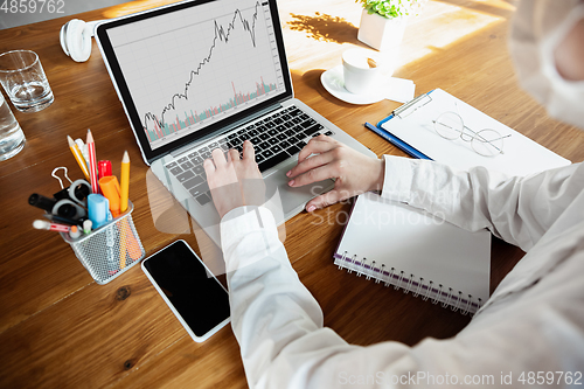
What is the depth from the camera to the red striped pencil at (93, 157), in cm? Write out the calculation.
Edge pixels: (89, 129), (95, 193)
Actual size across the view ≈ 8.8 cm
Apparent size = √((95 − 89)² + (193 − 129)²) = 64 px
Focal length ≈ 340 px
Depth = focal length × actual size ÷ apparent size = 340 × 8.8 ÷ 64 = 46.8 cm
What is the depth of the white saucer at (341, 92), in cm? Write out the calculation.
Edge pixels: (320, 76), (384, 97)
Actual size across the view ≈ 18.5 cm
Apparent size = √((384 − 320)² + (97 − 76)²) = 67 px
Depth = focal length × actual size ÷ apparent size = 340 × 18.5 ÷ 67 = 93.9 cm
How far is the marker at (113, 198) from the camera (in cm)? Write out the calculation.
Edge pixels: (104, 176), (117, 216)
Actual size across the view ≈ 5.8 cm
Apparent size = √((117 − 104)² + (216 − 176)²) = 42 px
Depth = focal length × actual size ÷ apparent size = 340 × 5.8 ÷ 42 = 47.0 cm
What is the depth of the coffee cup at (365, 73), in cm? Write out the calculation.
Edge pixels: (361, 48), (361, 93)
Actual size across the view ≈ 12.0 cm
Apparent size = 93 − 48 = 45 px
Depth = focal length × actual size ÷ apparent size = 340 × 12.0 ÷ 45 = 90.7 cm
